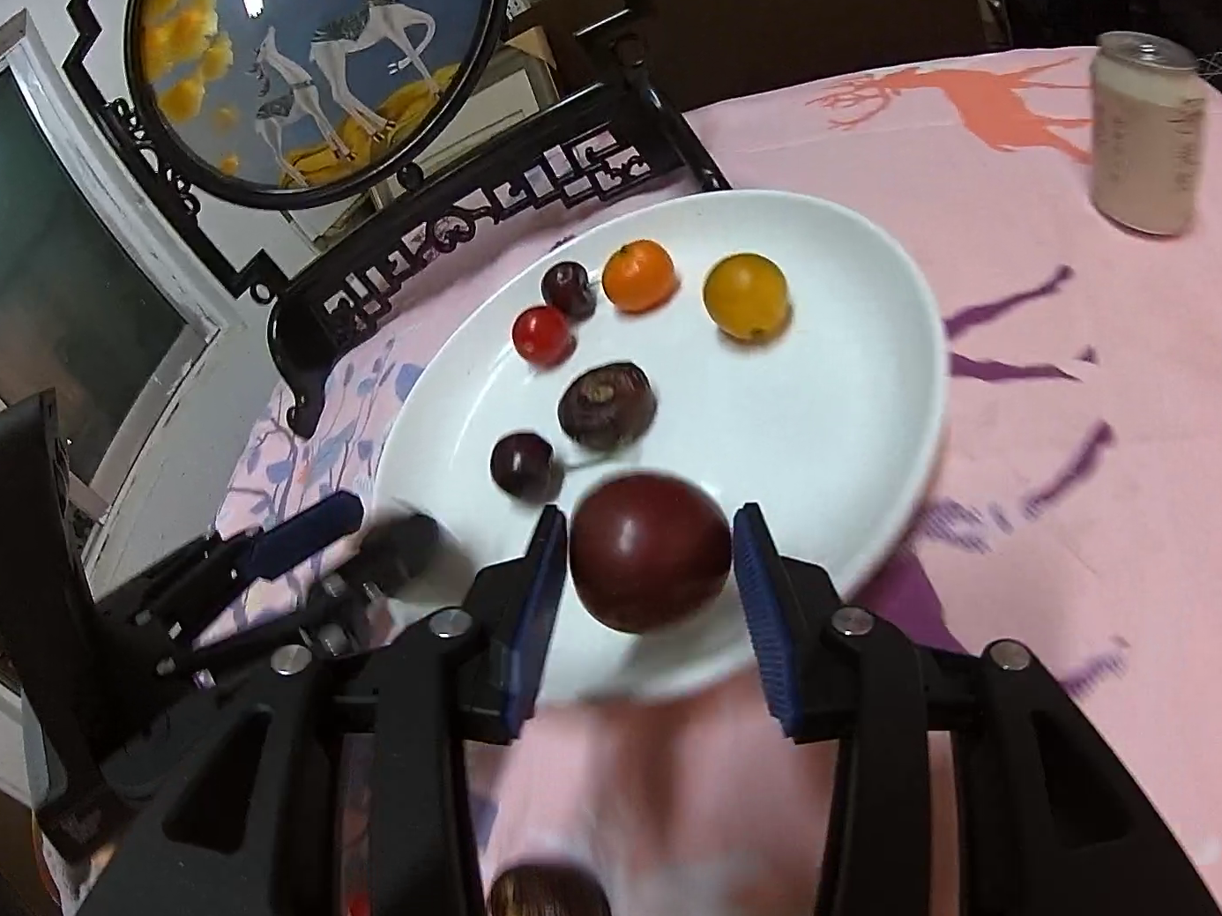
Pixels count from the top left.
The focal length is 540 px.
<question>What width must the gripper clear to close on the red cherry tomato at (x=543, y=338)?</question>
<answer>around 2.9 cm</answer>
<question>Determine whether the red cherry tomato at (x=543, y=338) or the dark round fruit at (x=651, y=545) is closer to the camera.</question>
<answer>the dark round fruit</answer>
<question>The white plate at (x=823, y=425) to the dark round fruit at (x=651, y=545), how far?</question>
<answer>around 10.5 cm</answer>
